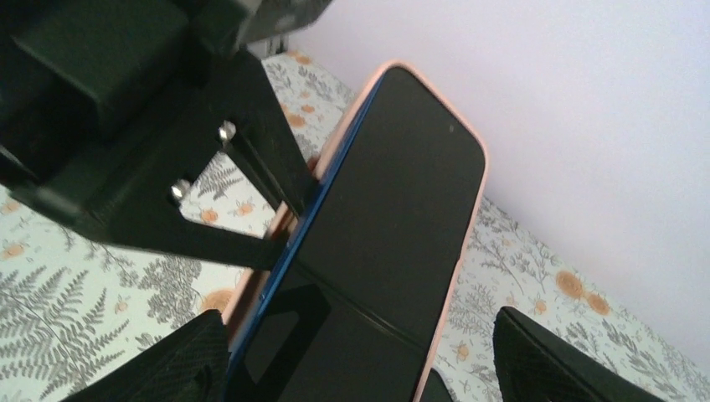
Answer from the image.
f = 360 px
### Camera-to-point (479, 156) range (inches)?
6.8 in.

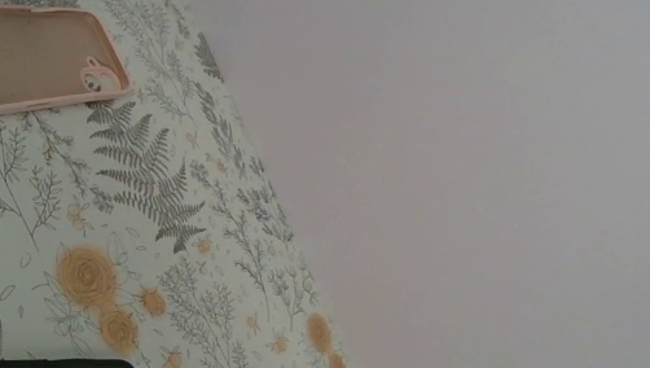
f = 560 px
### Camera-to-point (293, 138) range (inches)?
22.7 in.

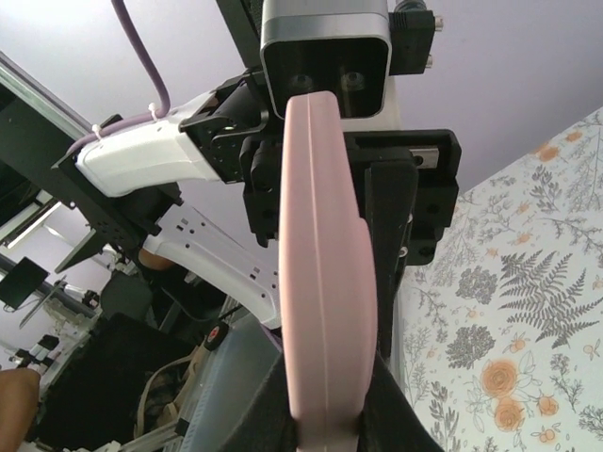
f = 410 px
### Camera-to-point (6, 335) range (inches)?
133.2 in.

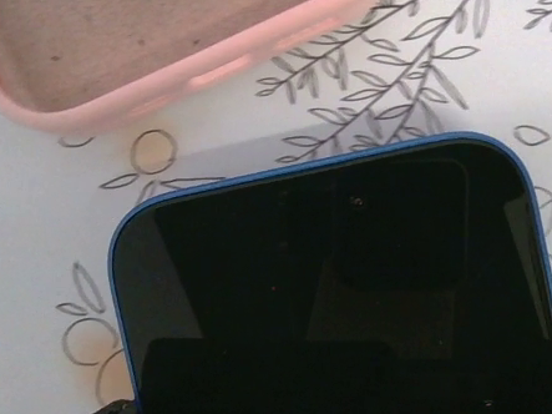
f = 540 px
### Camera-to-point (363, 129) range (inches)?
3.9 in.

